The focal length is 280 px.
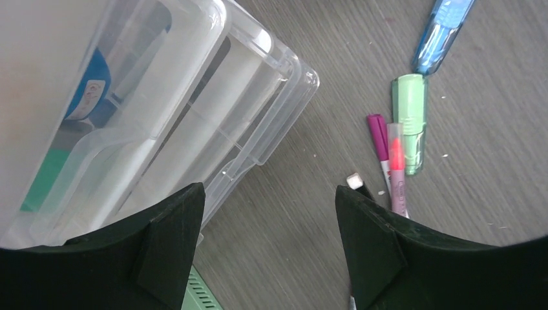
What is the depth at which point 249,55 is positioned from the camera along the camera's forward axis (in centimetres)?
20.3

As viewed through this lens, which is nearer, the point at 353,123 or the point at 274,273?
the point at 353,123

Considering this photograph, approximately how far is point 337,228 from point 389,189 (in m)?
0.065

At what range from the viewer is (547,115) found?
21.5cm

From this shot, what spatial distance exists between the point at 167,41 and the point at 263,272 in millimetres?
255

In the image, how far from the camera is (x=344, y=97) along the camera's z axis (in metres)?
0.255

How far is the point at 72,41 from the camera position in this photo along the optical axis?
0.093 metres

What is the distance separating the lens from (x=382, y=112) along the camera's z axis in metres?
0.248

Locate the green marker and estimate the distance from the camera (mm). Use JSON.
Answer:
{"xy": [410, 123], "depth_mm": 230}

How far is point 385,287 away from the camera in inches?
3.36

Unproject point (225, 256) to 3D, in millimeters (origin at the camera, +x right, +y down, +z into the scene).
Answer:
(-56, 115, 320)

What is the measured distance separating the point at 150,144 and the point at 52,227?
7.6 centimetres

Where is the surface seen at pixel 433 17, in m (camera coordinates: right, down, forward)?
(0.125, -0.108, 0.216)

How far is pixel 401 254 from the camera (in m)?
0.074

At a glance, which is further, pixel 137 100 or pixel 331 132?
pixel 331 132

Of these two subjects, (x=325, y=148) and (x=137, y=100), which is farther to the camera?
(x=325, y=148)

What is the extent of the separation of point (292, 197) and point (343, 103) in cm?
10.5

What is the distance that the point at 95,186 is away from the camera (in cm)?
17.4
